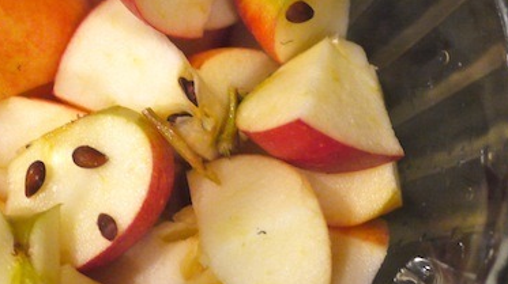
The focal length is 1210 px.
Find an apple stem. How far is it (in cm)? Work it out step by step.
Location: (177, 143)
Edges: (145, 109), (215, 181)
Apparent size = sqrt((215 - 145)**2 + (181 - 109)**2) = 100 px
Real size ~ 2.4 cm
Depth = focal length * real size / apparent size = 1210 * 2.4 / 100 = 29.0 cm
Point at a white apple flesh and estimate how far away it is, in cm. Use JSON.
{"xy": [264, 242], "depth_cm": 27.8}
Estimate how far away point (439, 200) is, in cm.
29.3
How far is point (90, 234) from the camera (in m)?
0.283
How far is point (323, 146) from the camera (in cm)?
27.8
